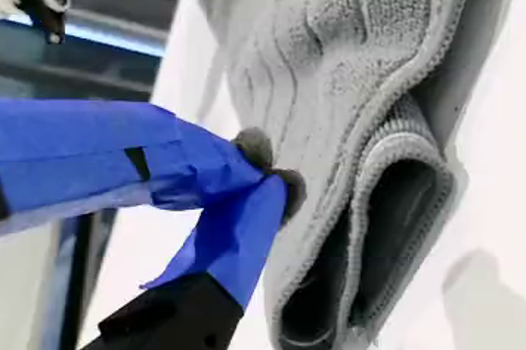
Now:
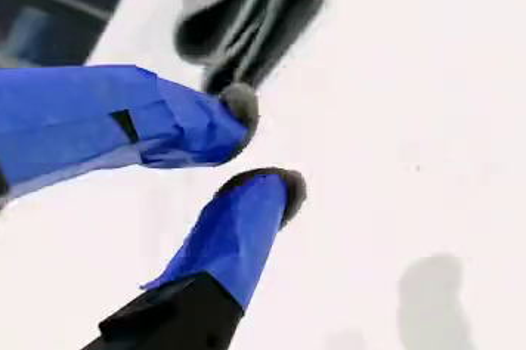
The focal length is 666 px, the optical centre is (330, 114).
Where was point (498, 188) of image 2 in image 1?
out of view
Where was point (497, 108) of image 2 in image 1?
[525, 20]
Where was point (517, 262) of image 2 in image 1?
out of view
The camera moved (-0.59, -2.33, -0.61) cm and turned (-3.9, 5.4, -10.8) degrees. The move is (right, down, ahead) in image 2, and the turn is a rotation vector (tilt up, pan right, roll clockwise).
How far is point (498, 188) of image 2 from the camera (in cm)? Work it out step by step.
Same point in image 1: out of view, so can't triangulate
Depth by eye: about 15.2 cm
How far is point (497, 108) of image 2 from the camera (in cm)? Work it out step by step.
Same point in image 1: (525, 20)
Lens distortion: small
Without the rotation = (525, 20) rotated by (3.9, -5.4, 10.8) degrees = (478, 8)
Parallax in y = 8 - 108 = -100 px
Pixels from centre = 8 - 114 = -106 px
Depth = (focal length * move down - pixels from centre * move ahead) / parallax = (666 * (-2.33) - (-106) * (-0.61)) / (-100) = (-1551.78 - 64.66) / (-100) = -1616.44 / (-100) = 16.2 cm
